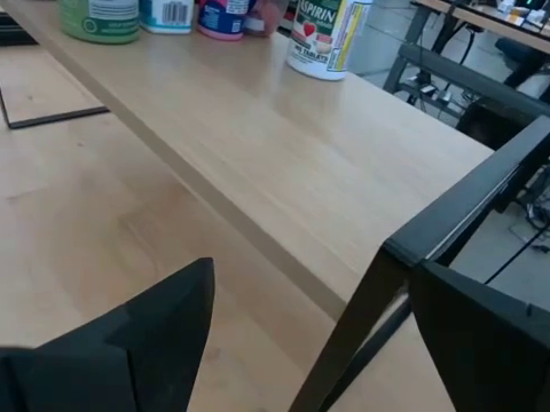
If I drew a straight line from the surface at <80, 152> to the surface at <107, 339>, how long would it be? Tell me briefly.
The estimated distance from the surface at <107, 339> to the surface at <80, 152> is 36.7 cm.
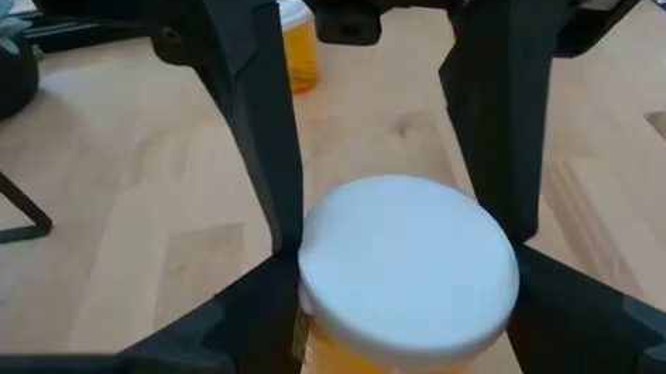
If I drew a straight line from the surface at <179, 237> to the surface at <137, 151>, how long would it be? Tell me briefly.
The estimated distance from the surface at <137, 151> to the surface at <179, 237> is 10.5 cm.
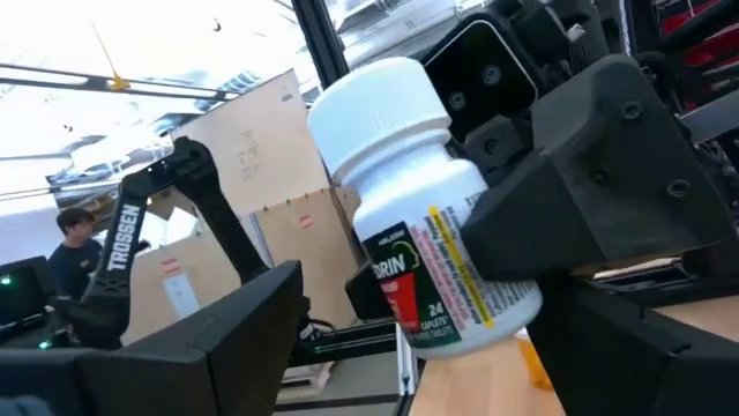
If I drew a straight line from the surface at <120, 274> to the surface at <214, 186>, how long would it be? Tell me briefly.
The estimated distance from the surface at <214, 186> to the surface at <120, 274> is 18.4 cm.
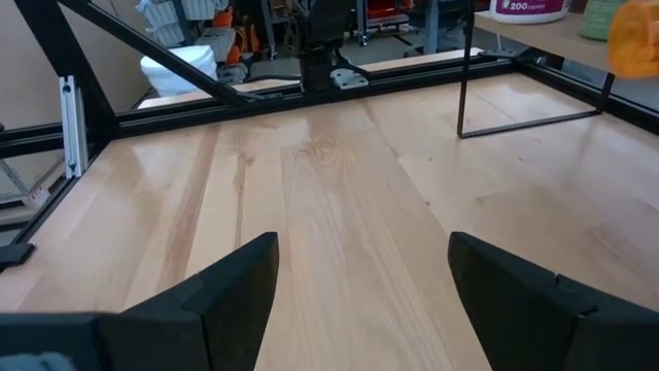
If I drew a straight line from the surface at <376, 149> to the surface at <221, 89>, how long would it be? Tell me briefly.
The estimated distance from the surface at <221, 89> to the surface at <376, 149> is 28.0 cm.
